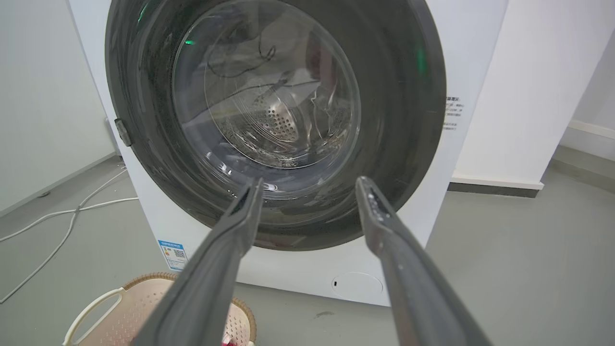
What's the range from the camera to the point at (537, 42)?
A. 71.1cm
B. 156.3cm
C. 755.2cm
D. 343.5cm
A

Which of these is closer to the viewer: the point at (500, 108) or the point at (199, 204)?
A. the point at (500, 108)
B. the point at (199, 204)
B

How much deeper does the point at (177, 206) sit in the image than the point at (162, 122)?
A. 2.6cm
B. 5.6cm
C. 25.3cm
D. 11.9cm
D

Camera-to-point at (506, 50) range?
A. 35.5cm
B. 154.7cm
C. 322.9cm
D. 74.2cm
D

